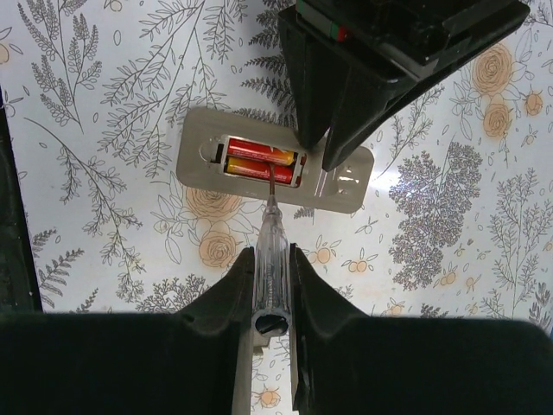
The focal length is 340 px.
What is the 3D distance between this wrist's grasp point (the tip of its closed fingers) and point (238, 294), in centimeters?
5.9

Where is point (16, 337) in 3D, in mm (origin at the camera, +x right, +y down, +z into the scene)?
(-26, 12, 33)

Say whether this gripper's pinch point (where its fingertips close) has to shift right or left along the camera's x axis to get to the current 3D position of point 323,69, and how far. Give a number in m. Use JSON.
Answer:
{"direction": "right", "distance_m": 0.025}

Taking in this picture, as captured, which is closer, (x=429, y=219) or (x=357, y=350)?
(x=357, y=350)

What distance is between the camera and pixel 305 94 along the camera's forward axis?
0.180 meters

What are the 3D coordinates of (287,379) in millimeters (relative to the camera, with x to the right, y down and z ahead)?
(9, 142, 286)

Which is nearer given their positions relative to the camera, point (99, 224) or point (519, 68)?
point (99, 224)

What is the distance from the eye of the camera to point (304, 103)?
0.185 metres

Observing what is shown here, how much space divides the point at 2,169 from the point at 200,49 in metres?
0.136

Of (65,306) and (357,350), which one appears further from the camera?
(65,306)

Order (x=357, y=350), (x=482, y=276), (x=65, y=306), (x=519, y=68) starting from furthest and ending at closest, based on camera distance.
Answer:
(x=482, y=276) > (x=519, y=68) > (x=65, y=306) > (x=357, y=350)

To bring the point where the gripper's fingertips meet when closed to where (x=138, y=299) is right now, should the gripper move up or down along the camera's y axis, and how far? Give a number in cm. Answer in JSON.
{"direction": "down", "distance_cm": 4.2}

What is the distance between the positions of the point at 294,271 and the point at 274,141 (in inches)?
4.67

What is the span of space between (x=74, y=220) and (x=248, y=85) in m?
0.139

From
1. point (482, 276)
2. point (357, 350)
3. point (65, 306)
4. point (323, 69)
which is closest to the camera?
point (357, 350)

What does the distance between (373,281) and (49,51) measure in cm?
27.3

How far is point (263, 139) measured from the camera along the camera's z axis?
0.210m

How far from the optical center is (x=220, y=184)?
0.688ft

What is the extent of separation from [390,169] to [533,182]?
0.154 m

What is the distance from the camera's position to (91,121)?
0.199m

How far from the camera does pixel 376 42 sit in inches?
4.94

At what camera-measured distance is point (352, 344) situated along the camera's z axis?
3.7 centimetres

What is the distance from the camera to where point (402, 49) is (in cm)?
12.2

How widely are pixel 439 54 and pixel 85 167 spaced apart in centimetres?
19.6

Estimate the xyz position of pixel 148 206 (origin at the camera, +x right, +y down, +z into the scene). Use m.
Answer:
(-0.084, -0.003, 0.220)

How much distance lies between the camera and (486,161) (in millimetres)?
286

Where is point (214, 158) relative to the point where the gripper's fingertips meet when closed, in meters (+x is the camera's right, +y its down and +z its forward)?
(-0.036, -0.051, 0.054)
